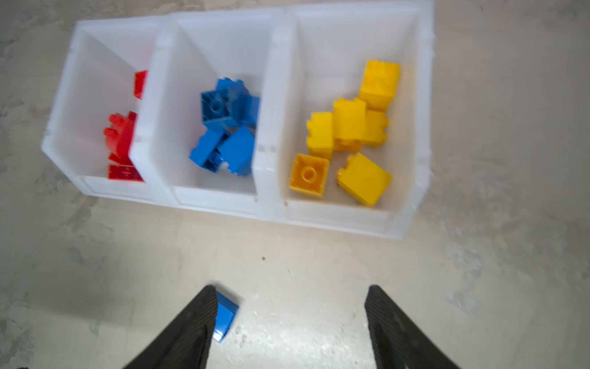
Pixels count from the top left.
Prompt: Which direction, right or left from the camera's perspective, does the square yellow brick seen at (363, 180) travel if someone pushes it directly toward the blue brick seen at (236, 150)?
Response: Left.

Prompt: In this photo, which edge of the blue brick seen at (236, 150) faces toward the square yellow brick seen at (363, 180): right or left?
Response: Right.

